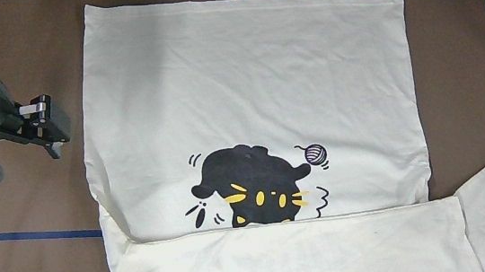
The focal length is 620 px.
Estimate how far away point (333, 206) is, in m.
0.85
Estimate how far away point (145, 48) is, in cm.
93.8
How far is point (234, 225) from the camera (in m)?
0.83
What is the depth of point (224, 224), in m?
0.83
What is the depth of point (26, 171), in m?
0.85
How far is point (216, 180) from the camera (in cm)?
85.4
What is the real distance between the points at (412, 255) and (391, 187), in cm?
10.4
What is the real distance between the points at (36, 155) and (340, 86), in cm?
44.5
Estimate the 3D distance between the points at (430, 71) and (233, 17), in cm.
31.7
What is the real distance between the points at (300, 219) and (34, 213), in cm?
35.6
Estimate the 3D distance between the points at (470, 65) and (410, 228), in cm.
29.8
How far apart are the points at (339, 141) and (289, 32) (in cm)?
20.1
